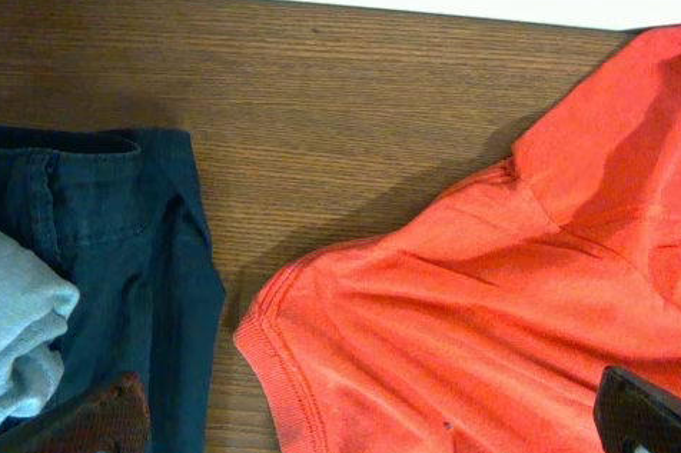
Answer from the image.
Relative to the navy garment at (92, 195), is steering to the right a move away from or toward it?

away from

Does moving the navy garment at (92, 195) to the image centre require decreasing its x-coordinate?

no

